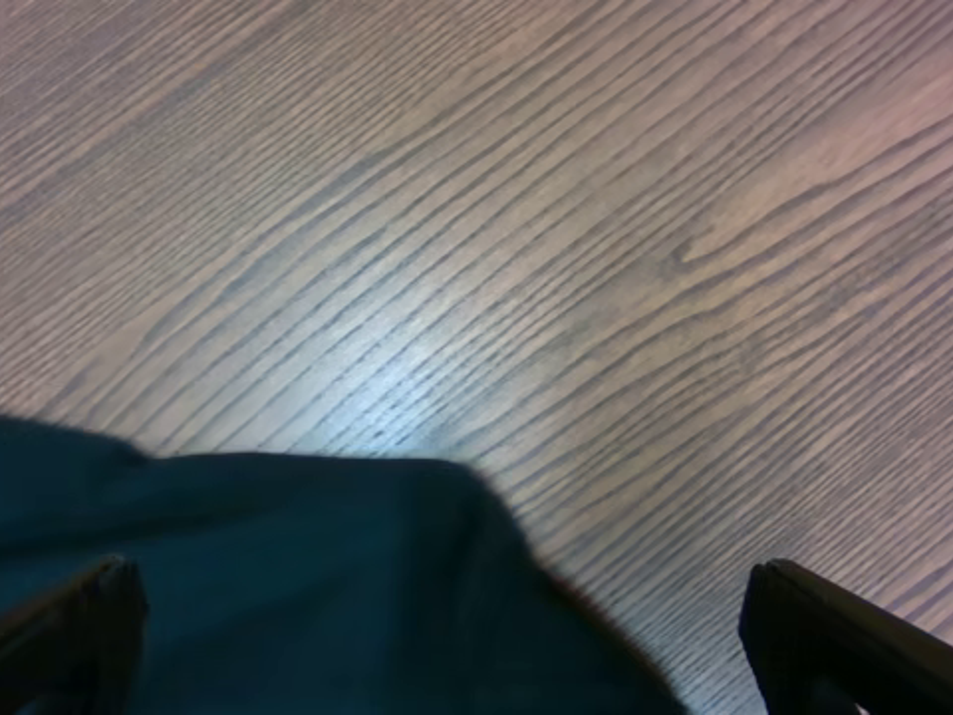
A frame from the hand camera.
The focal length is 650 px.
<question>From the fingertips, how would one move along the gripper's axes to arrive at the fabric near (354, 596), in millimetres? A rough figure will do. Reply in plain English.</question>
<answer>To get to the fabric: 37 mm left, 126 mm down and 124 mm forward.</answer>
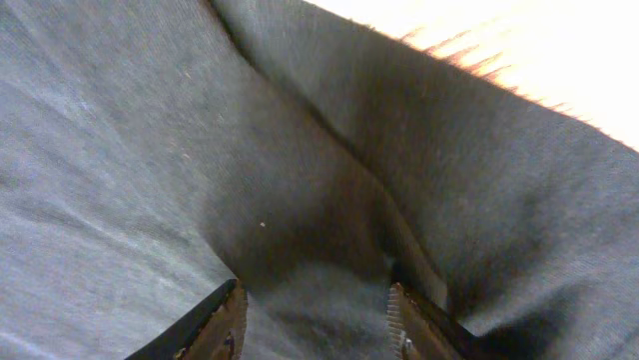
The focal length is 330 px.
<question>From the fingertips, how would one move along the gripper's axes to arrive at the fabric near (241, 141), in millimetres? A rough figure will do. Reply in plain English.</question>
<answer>To get to the fabric near (241, 141): 21 mm left, 42 mm up and 17 mm forward.</answer>
